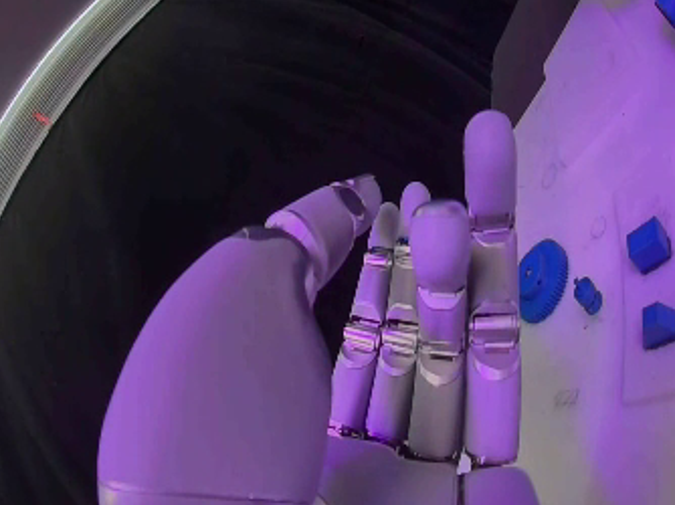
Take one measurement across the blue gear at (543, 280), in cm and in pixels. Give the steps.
Real size ≈ 5.3 cm
Edge pixels: (543, 241), (543, 320)
Size in pixels = 320 - 241 = 79 px
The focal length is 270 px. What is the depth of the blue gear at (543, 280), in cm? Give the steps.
Depth = focal length * real size / size in pixels = 270 * 5.3 / 79 = 18.1 cm
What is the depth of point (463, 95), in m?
0.762
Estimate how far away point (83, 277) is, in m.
0.616
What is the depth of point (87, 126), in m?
0.791
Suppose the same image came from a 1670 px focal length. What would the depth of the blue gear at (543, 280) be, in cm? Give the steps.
Depth = focal length * real size / size in pixels = 1670 * 5.3 / 79 = 112.0 cm
